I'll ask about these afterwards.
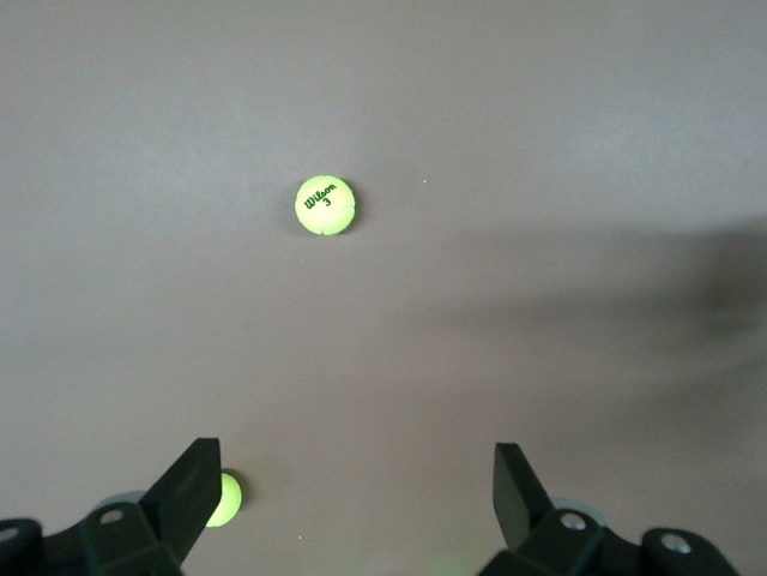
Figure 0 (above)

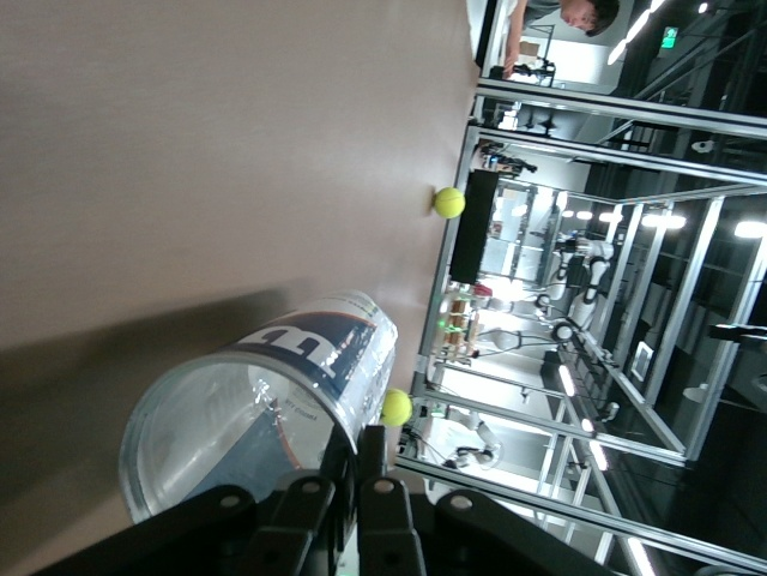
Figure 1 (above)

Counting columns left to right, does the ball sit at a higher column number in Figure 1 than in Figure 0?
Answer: Yes
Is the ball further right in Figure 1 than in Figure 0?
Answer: Yes
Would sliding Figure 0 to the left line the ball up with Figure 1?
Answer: No
